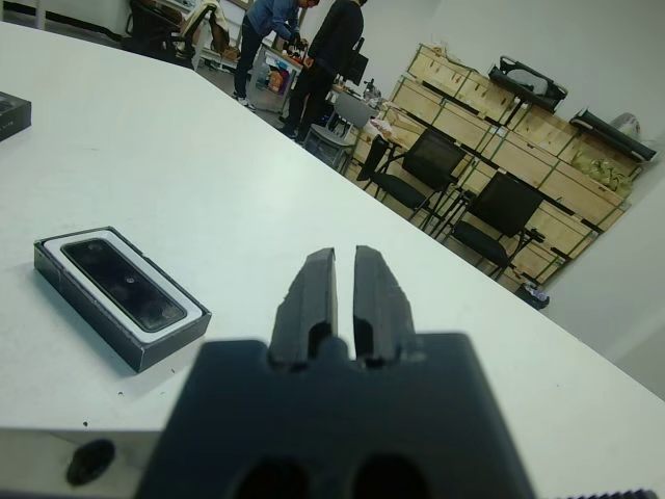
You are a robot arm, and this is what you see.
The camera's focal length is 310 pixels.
Determine the length of the box located at column 141, row 312. Answer: 10.8cm
How far is the box located at column 141, row 312 from where the picture was taken? Answer: 18.4cm
For a two-finger grasp, how wide is the box located at column 141, row 312? Answer: 5.3cm
